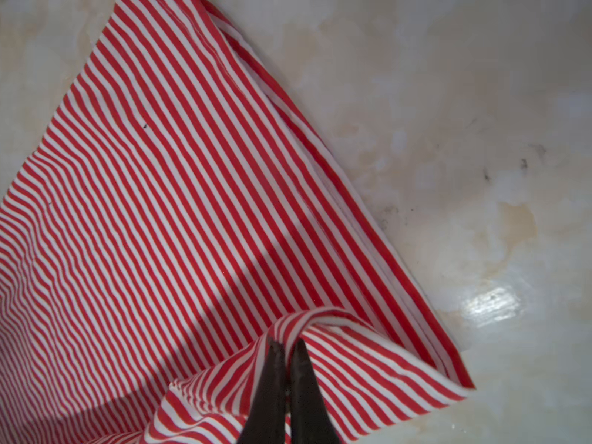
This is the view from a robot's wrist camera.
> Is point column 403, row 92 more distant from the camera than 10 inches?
Nope.
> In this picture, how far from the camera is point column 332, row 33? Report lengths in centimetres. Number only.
13.0
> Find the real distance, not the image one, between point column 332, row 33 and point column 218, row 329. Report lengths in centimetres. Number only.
18.2
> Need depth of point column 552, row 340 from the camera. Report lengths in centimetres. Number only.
12.4
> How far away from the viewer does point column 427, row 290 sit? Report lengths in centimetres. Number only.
13.6
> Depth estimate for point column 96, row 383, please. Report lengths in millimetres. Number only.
209
